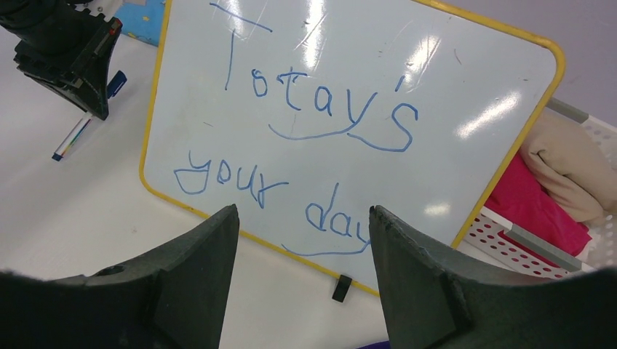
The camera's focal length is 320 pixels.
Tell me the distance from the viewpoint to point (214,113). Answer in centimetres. It's about 32.0 centimetres away.
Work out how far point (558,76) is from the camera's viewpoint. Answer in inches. The camera is 9.6 inches from point (558,76).
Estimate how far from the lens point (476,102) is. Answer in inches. Close to 10.3 inches.
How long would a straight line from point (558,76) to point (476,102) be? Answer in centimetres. Around 6.0 centimetres.
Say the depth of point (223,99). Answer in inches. Looks like 12.3 inches.
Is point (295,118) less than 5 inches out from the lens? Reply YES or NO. NO.
